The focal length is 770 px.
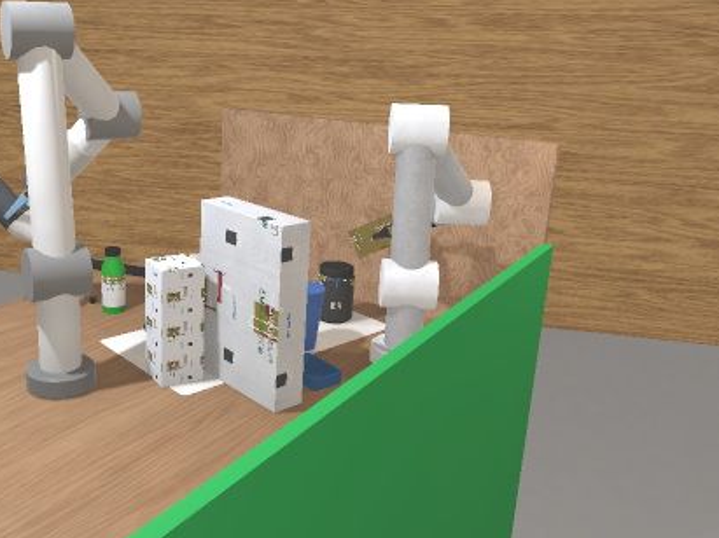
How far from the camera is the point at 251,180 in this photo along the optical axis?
6.614 feet

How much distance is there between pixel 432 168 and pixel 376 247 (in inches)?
16.63

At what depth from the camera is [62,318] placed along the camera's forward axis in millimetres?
1117

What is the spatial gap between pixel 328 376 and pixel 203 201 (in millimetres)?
344

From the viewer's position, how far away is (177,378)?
1210 mm

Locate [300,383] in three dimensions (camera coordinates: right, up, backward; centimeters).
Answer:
(-9.1, -17.5, -118.0)

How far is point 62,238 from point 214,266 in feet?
0.783

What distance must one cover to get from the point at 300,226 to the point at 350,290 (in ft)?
1.429

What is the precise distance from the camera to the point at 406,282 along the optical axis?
1.291 m

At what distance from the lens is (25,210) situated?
4.417ft

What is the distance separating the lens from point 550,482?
8.694ft

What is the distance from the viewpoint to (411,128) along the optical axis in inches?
49.90

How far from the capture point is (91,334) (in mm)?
1376

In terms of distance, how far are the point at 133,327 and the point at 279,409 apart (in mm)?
415

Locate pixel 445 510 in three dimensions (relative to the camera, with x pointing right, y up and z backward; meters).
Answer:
(0.126, -0.363, -1.194)

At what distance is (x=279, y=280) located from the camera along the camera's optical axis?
3.591 feet

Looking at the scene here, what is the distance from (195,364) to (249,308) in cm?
15.2

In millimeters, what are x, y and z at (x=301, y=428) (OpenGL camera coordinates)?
(-55, -153, -739)
